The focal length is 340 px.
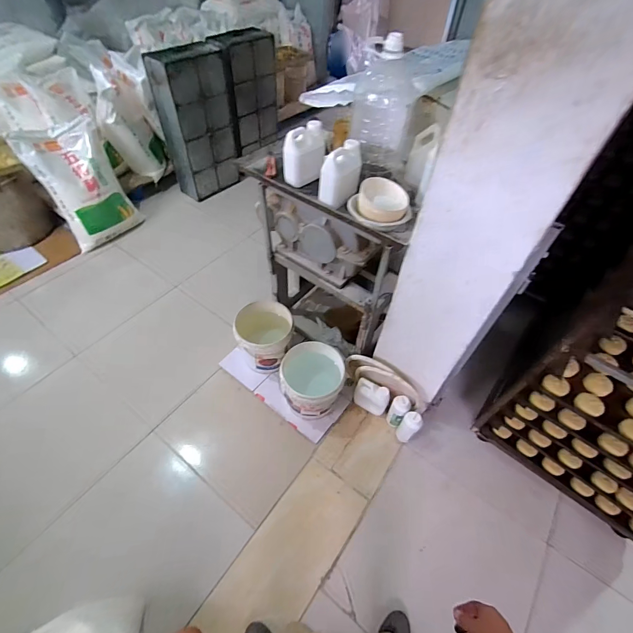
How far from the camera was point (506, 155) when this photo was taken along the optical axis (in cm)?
67.4

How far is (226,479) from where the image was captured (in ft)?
4.423

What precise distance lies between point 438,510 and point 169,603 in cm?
99.2

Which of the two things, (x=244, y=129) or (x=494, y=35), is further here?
(x=244, y=129)

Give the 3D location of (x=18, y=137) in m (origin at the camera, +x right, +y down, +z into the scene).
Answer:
(-1.600, -0.959, 1.809)

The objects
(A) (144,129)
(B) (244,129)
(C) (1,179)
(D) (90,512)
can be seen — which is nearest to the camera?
(D) (90,512)

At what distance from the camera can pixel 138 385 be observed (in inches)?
71.67

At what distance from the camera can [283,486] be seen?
1.303 metres

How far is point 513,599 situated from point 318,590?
2.268 ft

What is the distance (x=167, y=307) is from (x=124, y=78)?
1579mm

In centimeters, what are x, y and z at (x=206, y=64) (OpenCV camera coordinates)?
(-65.8, -150.1, 200.7)

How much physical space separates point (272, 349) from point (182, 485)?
0.656m

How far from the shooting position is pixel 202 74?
2.021 meters

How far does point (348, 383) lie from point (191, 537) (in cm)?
85.5

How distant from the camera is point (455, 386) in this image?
4.770ft

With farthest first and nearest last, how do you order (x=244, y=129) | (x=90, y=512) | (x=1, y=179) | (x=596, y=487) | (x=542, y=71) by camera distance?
1. (x=244, y=129)
2. (x=1, y=179)
3. (x=90, y=512)
4. (x=596, y=487)
5. (x=542, y=71)

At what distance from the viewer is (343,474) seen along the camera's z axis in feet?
4.441

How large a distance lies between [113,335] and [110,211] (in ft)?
2.727

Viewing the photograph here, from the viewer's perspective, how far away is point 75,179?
1.973m

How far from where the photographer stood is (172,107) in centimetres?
202.8

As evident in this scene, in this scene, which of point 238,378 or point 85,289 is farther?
point 85,289

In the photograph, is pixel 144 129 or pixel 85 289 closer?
pixel 85 289

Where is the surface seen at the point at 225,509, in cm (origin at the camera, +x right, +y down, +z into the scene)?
(-34.7, 73.9, 129.0)
